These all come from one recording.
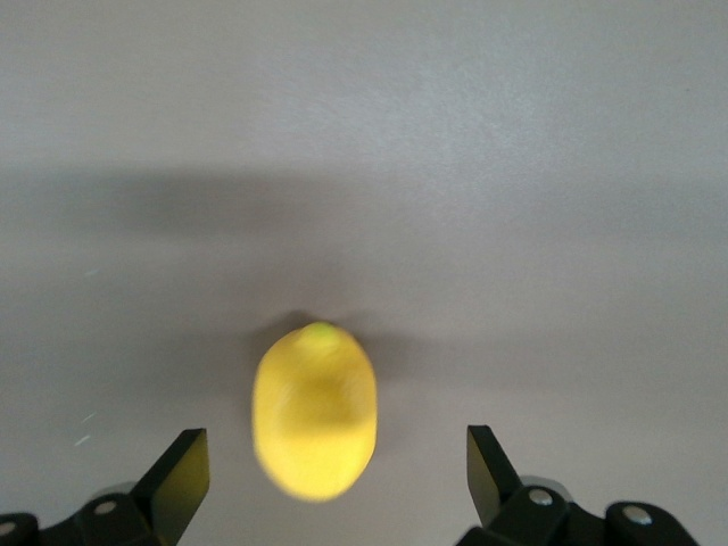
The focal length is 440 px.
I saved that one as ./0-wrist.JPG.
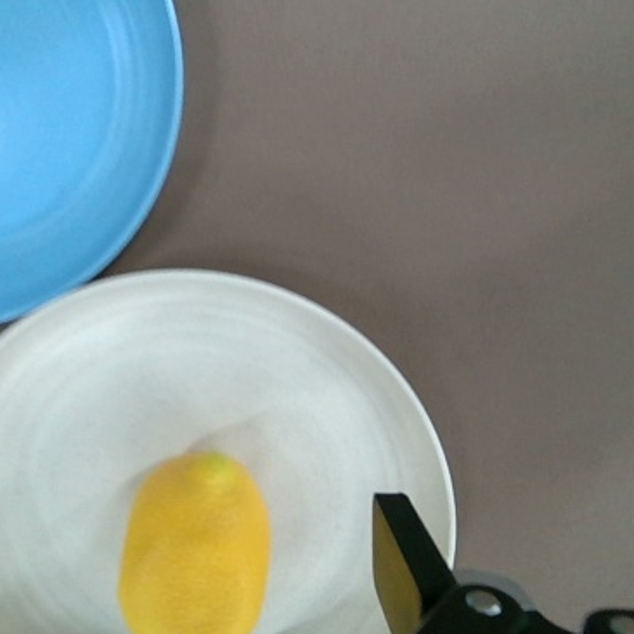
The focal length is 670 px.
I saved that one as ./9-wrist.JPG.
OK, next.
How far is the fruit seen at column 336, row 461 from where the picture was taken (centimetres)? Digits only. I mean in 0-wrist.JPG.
20
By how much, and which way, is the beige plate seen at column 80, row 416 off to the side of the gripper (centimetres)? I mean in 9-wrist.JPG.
5 to the left
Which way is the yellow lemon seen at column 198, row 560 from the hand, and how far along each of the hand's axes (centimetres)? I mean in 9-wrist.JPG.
0 to the right; 5 down; 7 forward
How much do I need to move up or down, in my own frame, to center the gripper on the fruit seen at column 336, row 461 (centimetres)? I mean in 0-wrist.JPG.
3 down
